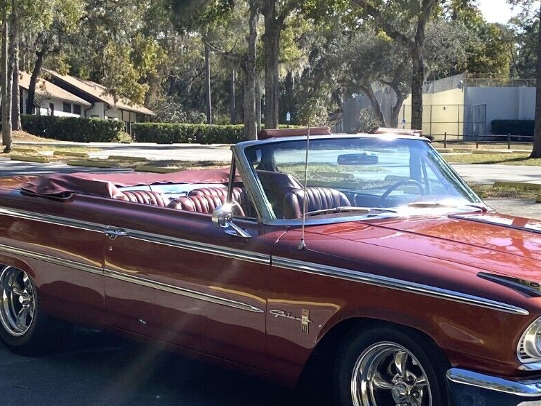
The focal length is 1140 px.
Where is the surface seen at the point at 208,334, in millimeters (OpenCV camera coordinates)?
(-326, 684, 5950)

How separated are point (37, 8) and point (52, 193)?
3581 cm

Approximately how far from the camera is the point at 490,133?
69245 millimetres

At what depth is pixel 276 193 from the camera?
6024 millimetres

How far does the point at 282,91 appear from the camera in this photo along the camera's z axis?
78.0 m

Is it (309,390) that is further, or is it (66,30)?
(66,30)

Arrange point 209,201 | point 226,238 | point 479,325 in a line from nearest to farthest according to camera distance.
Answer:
point 479,325, point 226,238, point 209,201

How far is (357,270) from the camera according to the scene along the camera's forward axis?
5.19 meters

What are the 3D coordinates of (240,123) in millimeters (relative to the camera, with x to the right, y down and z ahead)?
(-2011, -5315, 77946)

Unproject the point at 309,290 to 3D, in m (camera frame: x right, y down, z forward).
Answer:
(0.18, 0.41, 5.40)

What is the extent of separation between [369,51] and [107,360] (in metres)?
58.6

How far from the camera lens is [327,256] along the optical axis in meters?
5.36

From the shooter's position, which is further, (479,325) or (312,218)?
(312,218)

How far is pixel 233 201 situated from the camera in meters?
6.13

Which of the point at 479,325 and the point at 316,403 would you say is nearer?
the point at 479,325

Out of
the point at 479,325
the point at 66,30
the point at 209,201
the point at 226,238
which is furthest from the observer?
the point at 66,30

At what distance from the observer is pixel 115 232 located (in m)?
6.54

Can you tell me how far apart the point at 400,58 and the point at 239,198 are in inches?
2208

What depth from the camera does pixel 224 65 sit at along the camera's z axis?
7793 centimetres

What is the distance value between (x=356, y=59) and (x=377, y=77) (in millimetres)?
1588

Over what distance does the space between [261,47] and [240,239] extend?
5179 centimetres

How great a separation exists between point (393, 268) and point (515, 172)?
25.1 m

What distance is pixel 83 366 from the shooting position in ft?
23.6
